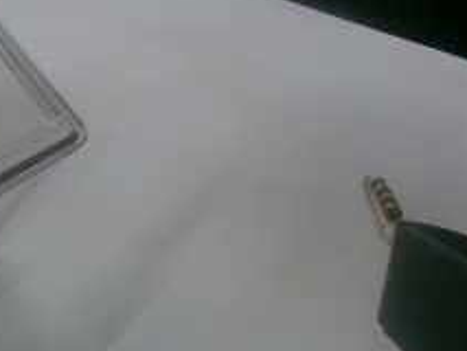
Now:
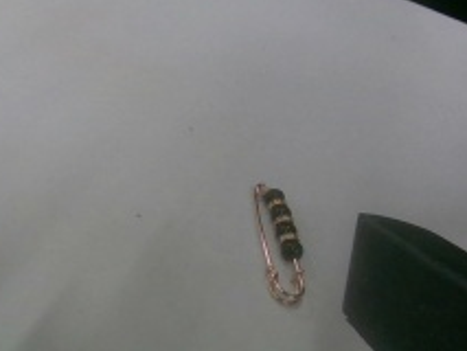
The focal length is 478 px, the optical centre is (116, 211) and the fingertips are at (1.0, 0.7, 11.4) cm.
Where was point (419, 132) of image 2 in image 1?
out of view
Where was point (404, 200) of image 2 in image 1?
out of view
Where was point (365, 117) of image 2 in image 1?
[444, 142]
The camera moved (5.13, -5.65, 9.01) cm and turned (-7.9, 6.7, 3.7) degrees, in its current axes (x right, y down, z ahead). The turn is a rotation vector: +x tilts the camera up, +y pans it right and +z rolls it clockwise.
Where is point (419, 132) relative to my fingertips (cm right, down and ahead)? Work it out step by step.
In image 1: out of view, so can't triangulate
Estimated depth ≈ 24.6 cm
Right of the camera ≈ 15.8 cm
Down from the camera ≈ -4.1 cm
Offset = (right, down, depth) - fingertips = (15.8, -4.1, 24.6) - (1.0, 0.7, 11.4) = (14.8, -4.8, 13.2) cm
Between the fingers? no
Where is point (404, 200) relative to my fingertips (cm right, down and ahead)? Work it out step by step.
In image 1: out of view, so can't triangulate
Estimated depth ≈ 20.7 cm
Right of the camera = (x - centre x) × depth / focal length = (404 - 116) × 20.7 / 478 = 12.5 cm
Down from the camera = (y - centre y) × depth / focal length = (200 - 211) × 20.7 / 478 = -0.5 cm
Offset = (right, down, depth) - fingertips = (12.5, -0.5, 20.7) - (1.0, 0.7, 11.4) = (11.5, -1.2, 9.3) cm
Between the fingers? no
